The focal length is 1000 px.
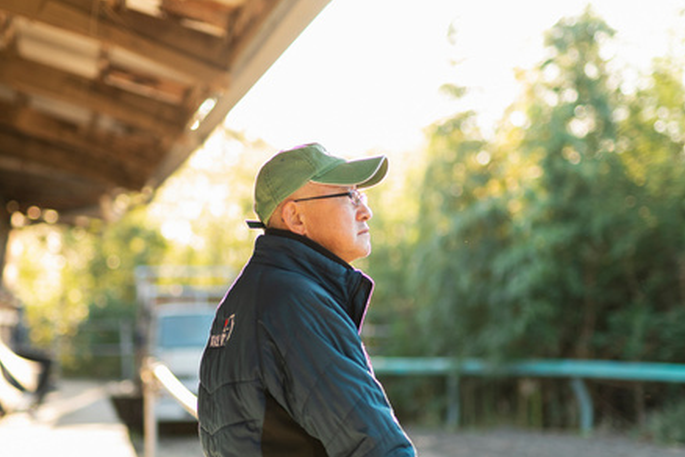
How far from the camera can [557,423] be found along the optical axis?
1362 cm

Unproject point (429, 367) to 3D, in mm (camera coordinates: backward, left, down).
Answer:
(-14926, -1292, 2066)

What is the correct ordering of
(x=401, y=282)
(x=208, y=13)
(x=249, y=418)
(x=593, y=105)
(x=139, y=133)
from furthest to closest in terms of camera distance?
(x=401, y=282)
(x=593, y=105)
(x=139, y=133)
(x=208, y=13)
(x=249, y=418)

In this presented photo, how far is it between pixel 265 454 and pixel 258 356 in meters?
0.20

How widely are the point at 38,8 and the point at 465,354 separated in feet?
33.1

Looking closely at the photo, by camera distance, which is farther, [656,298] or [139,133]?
[656,298]

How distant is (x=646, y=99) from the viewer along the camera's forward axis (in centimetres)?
1411

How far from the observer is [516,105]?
15.3 m

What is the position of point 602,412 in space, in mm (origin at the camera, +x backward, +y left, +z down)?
(-13065, -3366, 2384)

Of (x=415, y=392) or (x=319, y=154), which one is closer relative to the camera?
(x=319, y=154)

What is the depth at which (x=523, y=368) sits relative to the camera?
1387 centimetres

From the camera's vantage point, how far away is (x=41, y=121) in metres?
9.90

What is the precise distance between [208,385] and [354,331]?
0.35 m

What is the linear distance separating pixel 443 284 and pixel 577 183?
2.58 metres

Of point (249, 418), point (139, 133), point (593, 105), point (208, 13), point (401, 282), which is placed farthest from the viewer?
point (401, 282)

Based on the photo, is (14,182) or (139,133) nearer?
(139,133)

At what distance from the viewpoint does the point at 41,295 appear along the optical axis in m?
42.7

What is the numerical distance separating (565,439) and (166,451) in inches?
187

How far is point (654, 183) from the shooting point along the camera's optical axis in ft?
45.0

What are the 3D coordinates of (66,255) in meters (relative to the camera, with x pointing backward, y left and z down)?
(-39.67, 11.10, 1.09)

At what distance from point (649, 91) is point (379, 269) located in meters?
6.63

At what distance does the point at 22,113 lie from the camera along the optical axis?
9.83m

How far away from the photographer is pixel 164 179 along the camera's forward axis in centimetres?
954
